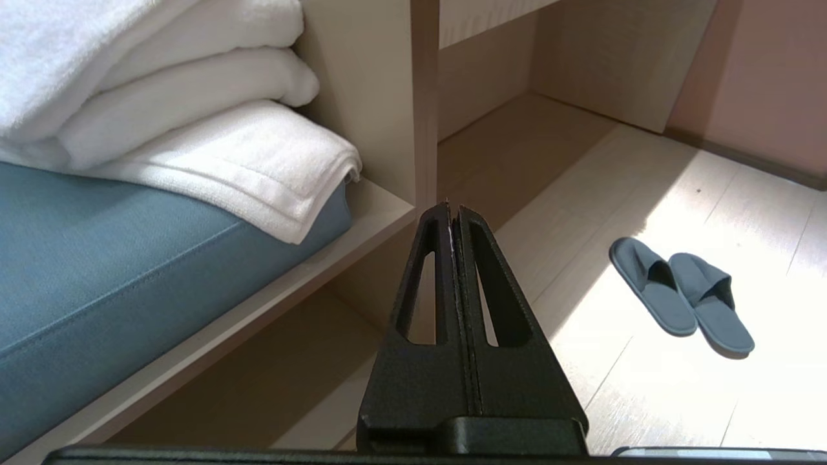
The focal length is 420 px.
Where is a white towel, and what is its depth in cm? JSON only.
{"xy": [194, 89], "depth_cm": 40.0}
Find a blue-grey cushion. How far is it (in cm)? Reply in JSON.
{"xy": [130, 260], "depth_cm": 32.8}
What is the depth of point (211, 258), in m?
0.36
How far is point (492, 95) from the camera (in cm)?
148.6
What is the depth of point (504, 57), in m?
1.43
